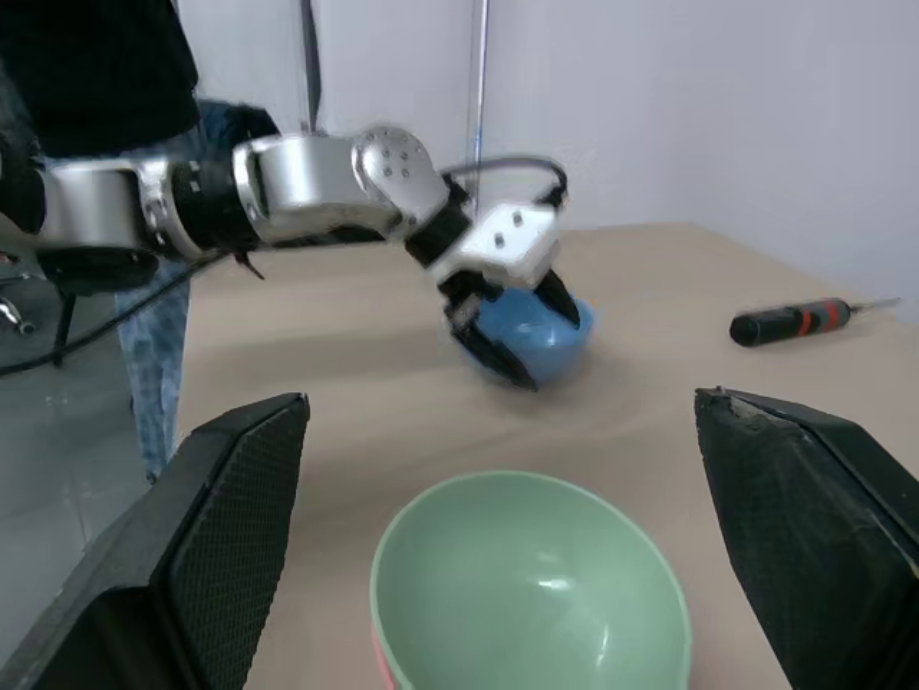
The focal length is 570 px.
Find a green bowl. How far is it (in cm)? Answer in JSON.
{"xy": [511, 581], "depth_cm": 30.1}
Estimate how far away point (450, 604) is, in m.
0.278
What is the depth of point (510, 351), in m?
0.445
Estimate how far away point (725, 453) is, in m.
0.090
